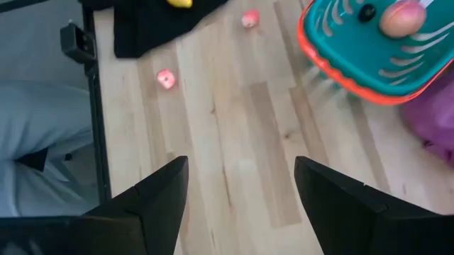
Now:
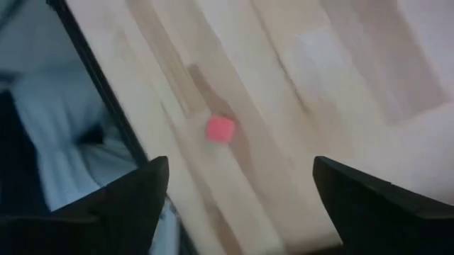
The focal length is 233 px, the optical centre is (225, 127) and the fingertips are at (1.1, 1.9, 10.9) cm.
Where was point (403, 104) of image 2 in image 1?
[281, 217]
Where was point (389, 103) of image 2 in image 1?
[274, 215]
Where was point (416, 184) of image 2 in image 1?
out of view
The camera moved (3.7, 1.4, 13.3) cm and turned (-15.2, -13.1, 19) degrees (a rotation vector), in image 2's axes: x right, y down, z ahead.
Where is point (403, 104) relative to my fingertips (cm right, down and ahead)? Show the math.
Same point in image 1: (281, 217)
Lens distortion: small
Without the rotation = (281, 217) rotated by (15.2, 13.1, -19) degrees = (354, 125)
Disparity in x = 354 - 403 = -49 px
Pixels from centre = 354 - 225 = 129 px
Depth = (focal length * move right - pixels from centre * move ahead) / disparity = (233 * 3.7 - 129 * 13.3) / (-49) = (862.1 - 1715.7) / (-49) = -853.6 / (-49) = 17.4 cm
Right of the camera: about 13.5 cm
Down from the camera: about -1.8 cm
Offset = (right, down, depth) - fingertips = (13.5, -1.8, 17.4) - (1.1, 1.9, 10.9) = (12.4, -3.7, 6.5) cm
Would closing now pinch that exact spot? no
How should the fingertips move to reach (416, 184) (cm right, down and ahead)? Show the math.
Same point in image 1: out of view, so can't triangulate
Estimated depth: about 18.8 cm
Right of the camera: about 15.7 cm
Down from the camera: about 4.7 cm
Offset = (right, down, depth) - fingertips = (15.7, 4.7, 18.8) - (1.1, 1.9, 10.9) = (14.6, 2.8, 7.9) cm
Would closing now pinch that exact spot? no
